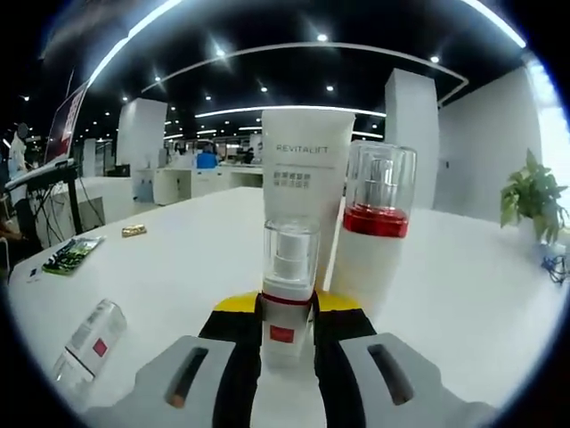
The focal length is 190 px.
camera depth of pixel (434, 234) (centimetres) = 43.2
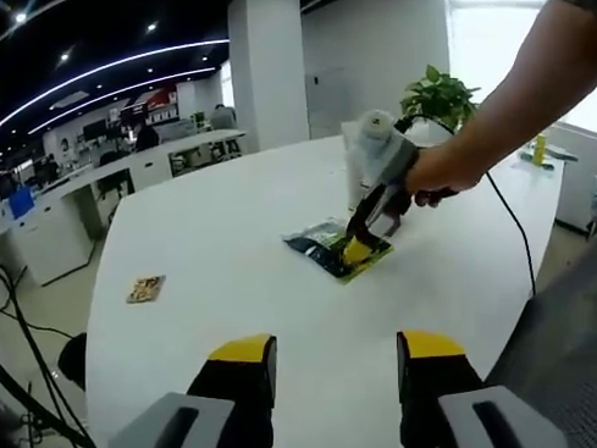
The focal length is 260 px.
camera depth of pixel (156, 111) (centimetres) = 515.0
